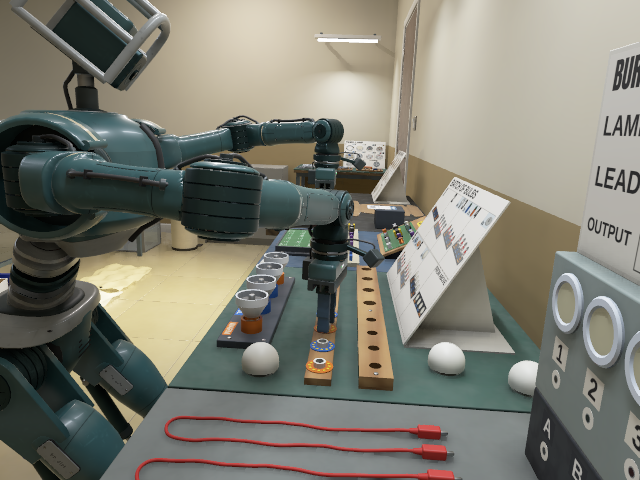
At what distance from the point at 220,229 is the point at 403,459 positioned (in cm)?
33.5

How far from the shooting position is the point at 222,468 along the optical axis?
0.518 m

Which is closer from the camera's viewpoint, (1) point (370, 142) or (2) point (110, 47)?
(2) point (110, 47)

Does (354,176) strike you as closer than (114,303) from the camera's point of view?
No

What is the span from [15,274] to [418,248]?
811 millimetres

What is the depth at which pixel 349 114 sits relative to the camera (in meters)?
4.877

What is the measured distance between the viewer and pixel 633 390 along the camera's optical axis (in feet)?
1.146

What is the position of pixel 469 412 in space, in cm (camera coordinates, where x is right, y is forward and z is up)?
(20.3, 63.9, -23.4)

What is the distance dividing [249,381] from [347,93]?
4492mm

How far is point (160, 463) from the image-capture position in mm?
522

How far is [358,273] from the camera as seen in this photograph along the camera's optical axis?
117.7 centimetres

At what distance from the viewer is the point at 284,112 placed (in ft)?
16.138

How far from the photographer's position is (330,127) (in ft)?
3.701

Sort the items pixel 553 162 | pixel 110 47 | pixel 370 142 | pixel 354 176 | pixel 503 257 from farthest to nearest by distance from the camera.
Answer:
pixel 370 142
pixel 354 176
pixel 503 257
pixel 553 162
pixel 110 47

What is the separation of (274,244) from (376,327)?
725 mm

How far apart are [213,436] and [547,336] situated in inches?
15.88

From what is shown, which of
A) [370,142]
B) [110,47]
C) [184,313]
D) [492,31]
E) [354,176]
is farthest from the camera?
[370,142]

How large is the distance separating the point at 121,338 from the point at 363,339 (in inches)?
25.82

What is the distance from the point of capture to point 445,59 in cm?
198.9

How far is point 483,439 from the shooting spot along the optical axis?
58.4 centimetres

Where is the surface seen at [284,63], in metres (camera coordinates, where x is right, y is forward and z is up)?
(-0.362, 4.809, 1.802)

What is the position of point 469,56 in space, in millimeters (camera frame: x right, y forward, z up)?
(497, 1565, 610)

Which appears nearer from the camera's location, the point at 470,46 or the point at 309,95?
the point at 470,46
